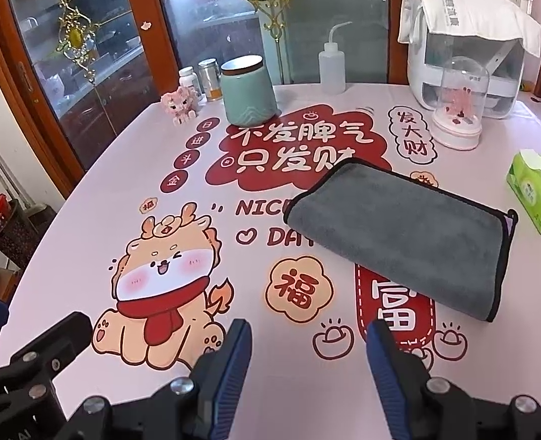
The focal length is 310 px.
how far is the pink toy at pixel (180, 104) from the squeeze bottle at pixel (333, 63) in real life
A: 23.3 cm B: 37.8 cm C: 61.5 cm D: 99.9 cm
B

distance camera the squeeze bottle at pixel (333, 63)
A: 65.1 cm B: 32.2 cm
A

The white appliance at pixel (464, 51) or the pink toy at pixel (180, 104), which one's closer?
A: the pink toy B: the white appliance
B

